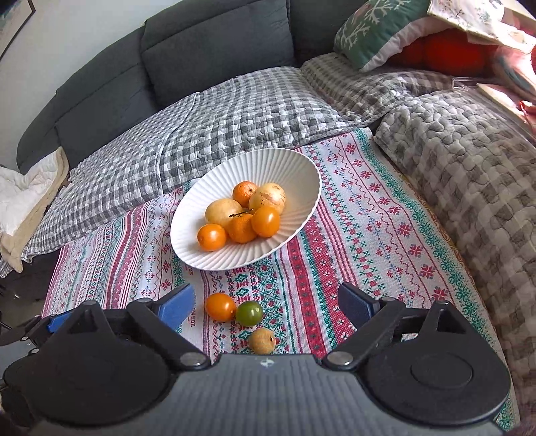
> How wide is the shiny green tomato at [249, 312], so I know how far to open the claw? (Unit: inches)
The shiny green tomato at [249, 312]: about 1.1 inches.
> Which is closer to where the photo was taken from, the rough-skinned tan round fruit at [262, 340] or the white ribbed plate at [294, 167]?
The closer one is the rough-skinned tan round fruit.
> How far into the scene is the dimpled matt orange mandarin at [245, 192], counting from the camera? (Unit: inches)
12.9 inches or so.
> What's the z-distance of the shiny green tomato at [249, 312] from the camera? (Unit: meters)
That's 0.233 meters.
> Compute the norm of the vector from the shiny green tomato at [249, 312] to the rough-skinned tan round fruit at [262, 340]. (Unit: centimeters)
approx 3.4 centimeters
